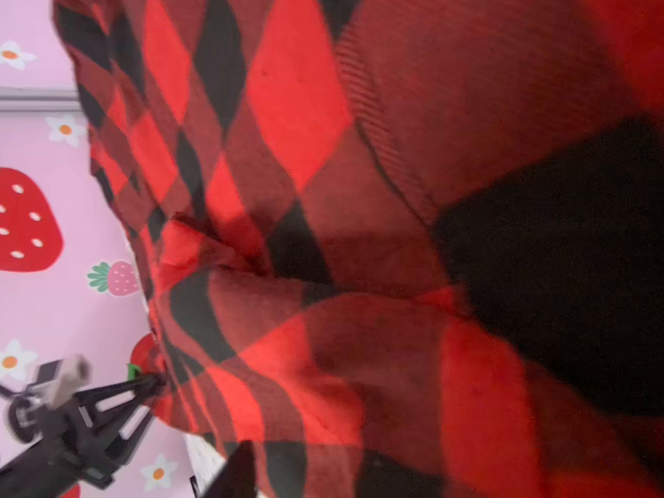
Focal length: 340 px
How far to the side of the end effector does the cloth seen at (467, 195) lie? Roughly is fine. 0.03 m right or so.
